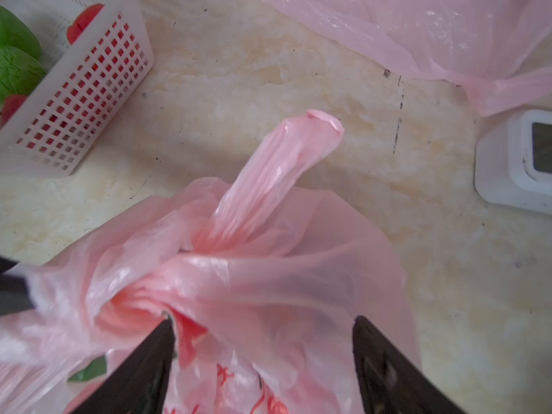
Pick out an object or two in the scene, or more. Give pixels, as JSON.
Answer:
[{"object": "knot", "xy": [197, 250]}]

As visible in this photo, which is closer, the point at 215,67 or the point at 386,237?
the point at 386,237

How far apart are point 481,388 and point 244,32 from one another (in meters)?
0.451

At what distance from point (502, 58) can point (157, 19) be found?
0.422m

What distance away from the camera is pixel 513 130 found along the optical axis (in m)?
0.233

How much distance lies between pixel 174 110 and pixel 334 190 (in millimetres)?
224

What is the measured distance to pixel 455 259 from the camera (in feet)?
0.819

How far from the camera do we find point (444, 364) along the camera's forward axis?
0.230 m

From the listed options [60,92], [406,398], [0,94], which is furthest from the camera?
[0,94]

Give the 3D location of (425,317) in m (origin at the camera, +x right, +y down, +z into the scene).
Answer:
(0.142, 0.100, 0.238)

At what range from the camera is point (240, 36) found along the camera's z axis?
1.041ft

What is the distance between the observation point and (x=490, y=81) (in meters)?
0.247

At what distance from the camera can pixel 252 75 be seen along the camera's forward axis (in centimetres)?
30.3

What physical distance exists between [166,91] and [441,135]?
342 mm

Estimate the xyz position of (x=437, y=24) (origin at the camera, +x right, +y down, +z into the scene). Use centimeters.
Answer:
(18.0, -19.1, 27.6)

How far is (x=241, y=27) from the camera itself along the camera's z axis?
321 millimetres

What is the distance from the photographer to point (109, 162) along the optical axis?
28.0cm

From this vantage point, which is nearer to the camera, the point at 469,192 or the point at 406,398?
the point at 406,398
